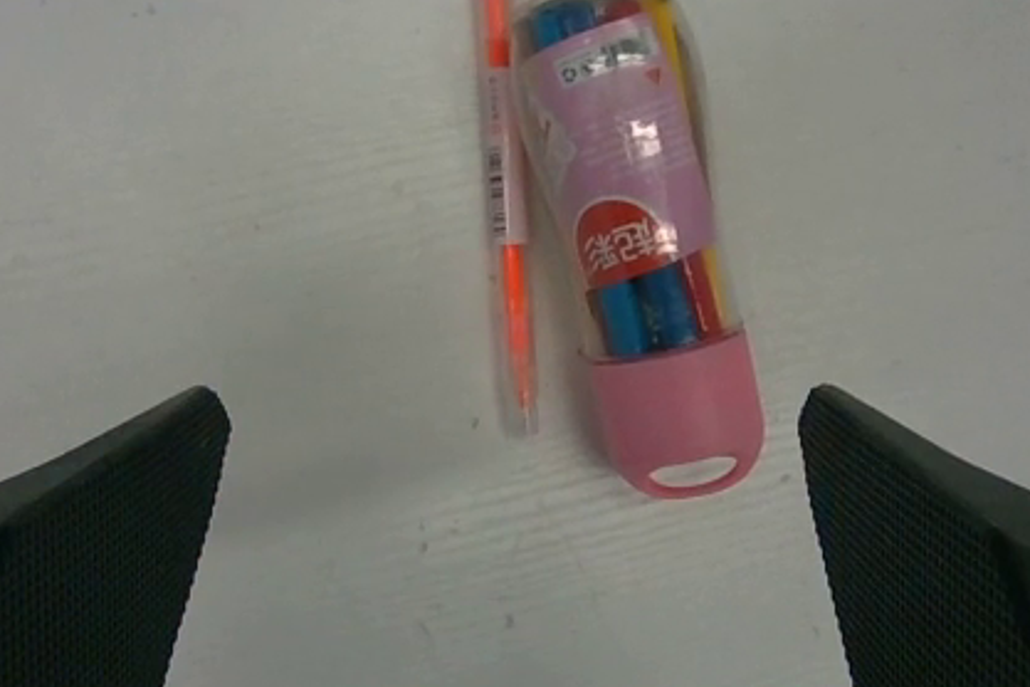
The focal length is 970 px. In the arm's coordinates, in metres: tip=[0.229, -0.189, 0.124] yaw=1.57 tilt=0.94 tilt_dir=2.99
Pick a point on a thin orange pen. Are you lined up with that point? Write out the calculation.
Thin orange pen: at (505, 169)
Going straight down, the gripper lands at: (430, 419)
Offset right in the image ≈ 0.019 m
Offset up in the image ≈ 0.068 m
Image right, in the arm's axes = (cos(yaw), sin(yaw)) = (cos(1.57), sin(1.57)) = (0.001, 1.000)
Image up, in the arm's axes = (-sin(yaw), cos(yaw)) = (-1.000, 0.001)
Move = offset right * image right + offset up * image up = 0.019 * (0.001, 1.000) + 0.068 * (-1.000, 0.001) = (-0.068, 0.019) m
New position = tip + move = (0.229, -0.189) + (-0.068, 0.019) = (0.161, -0.170) m
Length of the move = sqrt((-0.068)^2 + 0.019^2) = 0.071 m
Lined up (within 0.02 m)? 0.071 >= 0.02, so no
